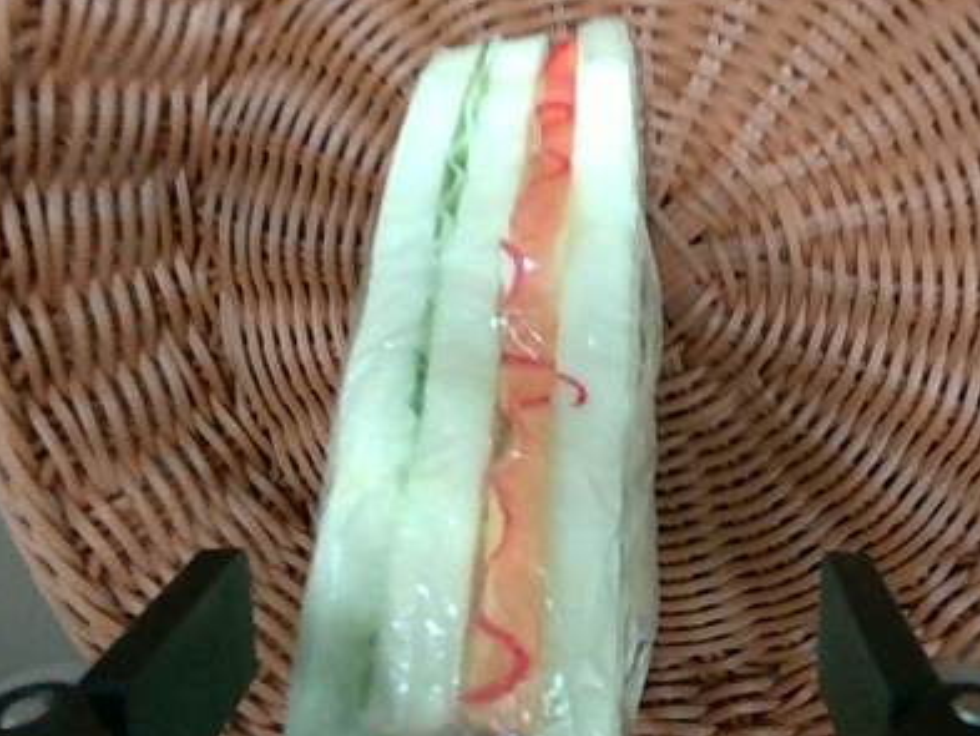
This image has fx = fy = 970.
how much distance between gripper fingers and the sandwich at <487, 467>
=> 2.3 centimeters
